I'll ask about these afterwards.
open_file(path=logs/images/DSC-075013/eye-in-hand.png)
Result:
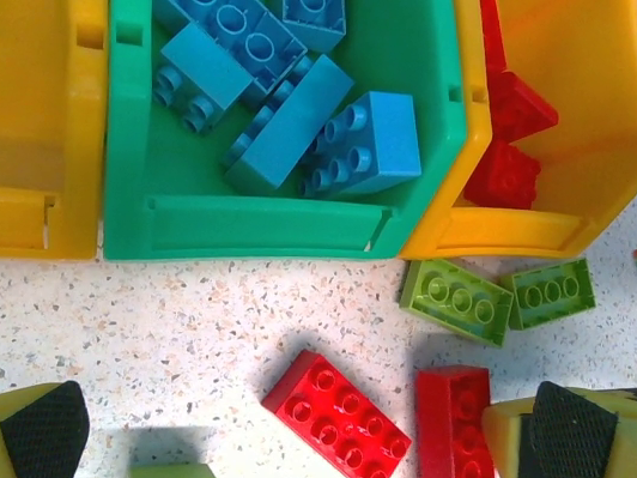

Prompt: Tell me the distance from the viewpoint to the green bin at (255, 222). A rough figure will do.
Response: 17 centimetres

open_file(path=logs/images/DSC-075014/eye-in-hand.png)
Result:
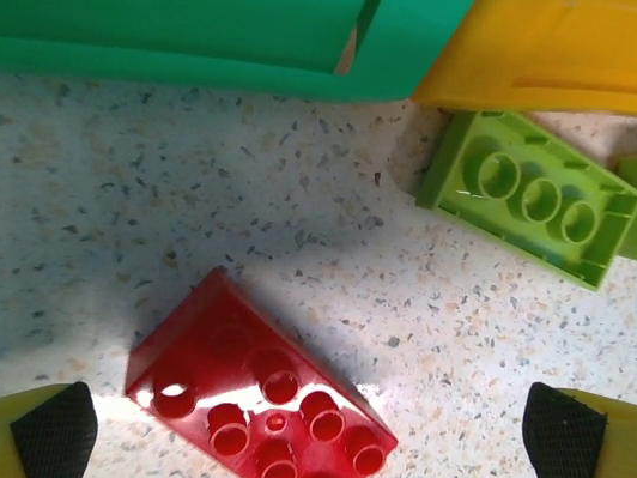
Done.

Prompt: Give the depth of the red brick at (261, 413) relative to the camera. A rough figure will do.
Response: 11 centimetres

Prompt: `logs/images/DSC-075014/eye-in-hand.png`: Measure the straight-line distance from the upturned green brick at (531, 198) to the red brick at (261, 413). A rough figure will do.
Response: 9 centimetres

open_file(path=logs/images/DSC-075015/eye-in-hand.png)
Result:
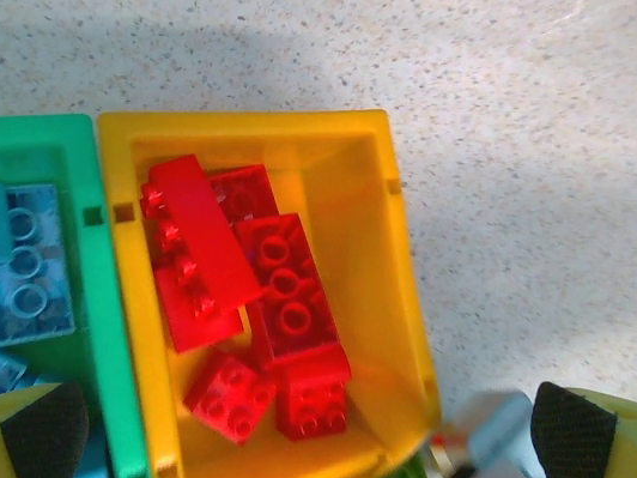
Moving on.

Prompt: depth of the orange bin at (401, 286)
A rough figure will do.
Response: 20 centimetres

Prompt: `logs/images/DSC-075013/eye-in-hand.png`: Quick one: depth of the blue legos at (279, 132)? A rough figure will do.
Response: 19 centimetres

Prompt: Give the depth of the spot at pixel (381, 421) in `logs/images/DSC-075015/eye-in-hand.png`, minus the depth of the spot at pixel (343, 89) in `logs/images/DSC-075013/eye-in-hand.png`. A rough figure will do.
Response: 3 centimetres

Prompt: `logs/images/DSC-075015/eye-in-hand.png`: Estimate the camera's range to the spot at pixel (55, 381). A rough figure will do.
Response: 19 centimetres

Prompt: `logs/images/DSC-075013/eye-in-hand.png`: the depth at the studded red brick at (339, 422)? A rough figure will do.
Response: 20 centimetres

